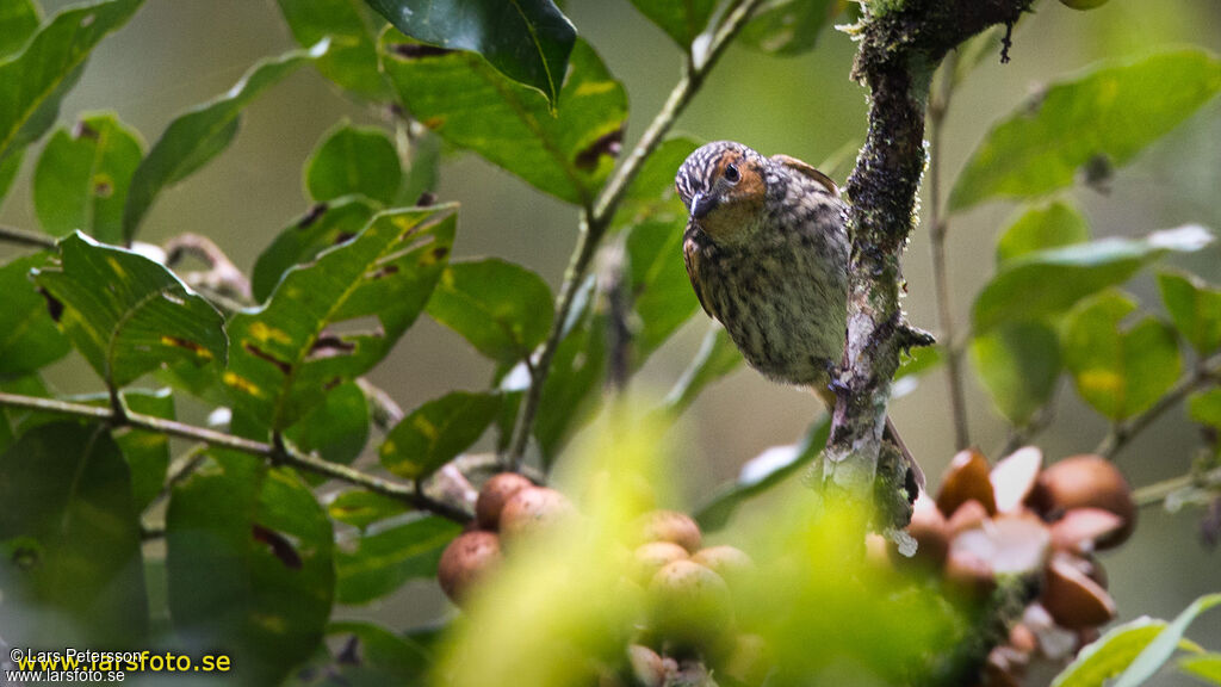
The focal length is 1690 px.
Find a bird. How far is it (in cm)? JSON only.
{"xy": [772, 262], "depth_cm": 58.1}
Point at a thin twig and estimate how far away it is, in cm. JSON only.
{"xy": [939, 252], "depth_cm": 64.4}
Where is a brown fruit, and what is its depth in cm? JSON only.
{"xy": [1086, 493], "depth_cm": 58.9}
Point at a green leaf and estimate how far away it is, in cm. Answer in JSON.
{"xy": [515, 115], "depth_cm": 56.4}
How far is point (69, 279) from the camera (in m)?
0.51
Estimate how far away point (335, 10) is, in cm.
65.6
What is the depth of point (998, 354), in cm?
69.5
